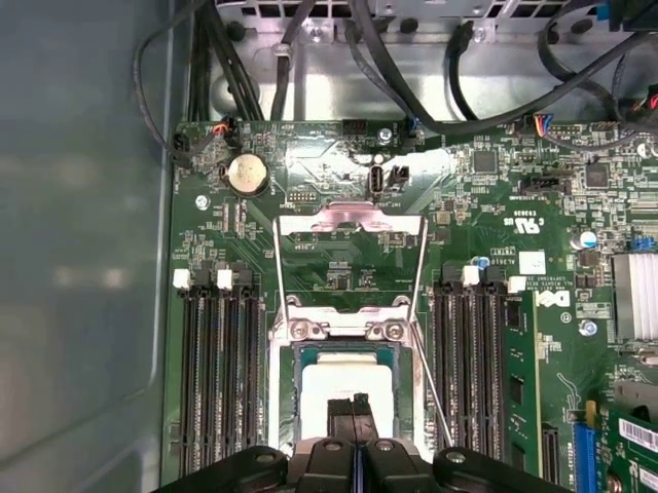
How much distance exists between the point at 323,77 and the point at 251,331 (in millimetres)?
147

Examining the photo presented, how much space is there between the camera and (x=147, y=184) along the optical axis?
190 mm

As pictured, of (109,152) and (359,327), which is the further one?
(359,327)

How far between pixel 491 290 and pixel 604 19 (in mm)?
157

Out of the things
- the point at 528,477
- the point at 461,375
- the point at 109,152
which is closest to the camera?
the point at 528,477

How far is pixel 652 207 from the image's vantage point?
0.208 meters

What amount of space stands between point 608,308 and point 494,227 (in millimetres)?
70

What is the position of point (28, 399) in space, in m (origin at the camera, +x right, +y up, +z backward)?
(-0.085, -0.042, -0.115)

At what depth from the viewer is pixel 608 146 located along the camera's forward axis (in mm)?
207

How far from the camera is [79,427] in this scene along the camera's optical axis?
139 millimetres

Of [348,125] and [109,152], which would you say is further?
[348,125]

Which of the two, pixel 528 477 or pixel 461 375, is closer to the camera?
pixel 528 477

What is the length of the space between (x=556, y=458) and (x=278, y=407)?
0.133 metres

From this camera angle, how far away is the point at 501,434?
19.4 cm

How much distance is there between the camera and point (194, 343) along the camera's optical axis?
0.657 ft

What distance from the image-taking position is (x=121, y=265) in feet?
0.548

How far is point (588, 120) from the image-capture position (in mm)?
226

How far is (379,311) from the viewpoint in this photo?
0.658ft

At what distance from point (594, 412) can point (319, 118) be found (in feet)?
0.663

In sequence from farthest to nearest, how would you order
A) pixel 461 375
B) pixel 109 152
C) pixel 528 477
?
pixel 461 375, pixel 109 152, pixel 528 477

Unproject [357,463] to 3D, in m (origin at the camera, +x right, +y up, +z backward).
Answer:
(0.008, -0.057, -0.107)

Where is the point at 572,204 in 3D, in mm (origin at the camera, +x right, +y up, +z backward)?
(126, 24, -209)

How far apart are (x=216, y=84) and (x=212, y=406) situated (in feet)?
0.577
